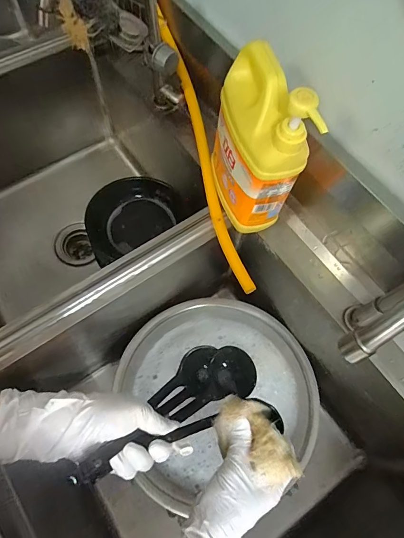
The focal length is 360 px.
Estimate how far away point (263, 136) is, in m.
0.423
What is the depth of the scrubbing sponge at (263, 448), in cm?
37.5
